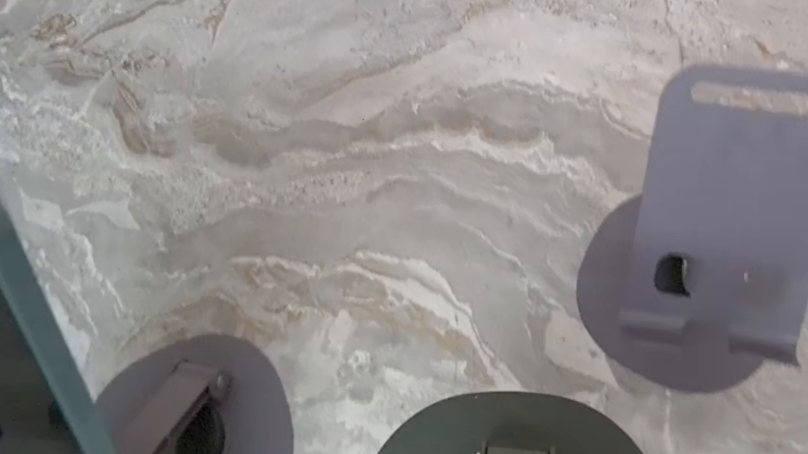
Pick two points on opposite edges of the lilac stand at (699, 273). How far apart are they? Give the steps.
True span ≈ 11.8 cm
Edges: (668, 388), (756, 68)
Span in pixels = √((756 − 668)² + (388 − 68)²) = 332 px
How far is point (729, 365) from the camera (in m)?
0.26
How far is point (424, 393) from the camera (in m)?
0.26
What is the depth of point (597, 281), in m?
0.28
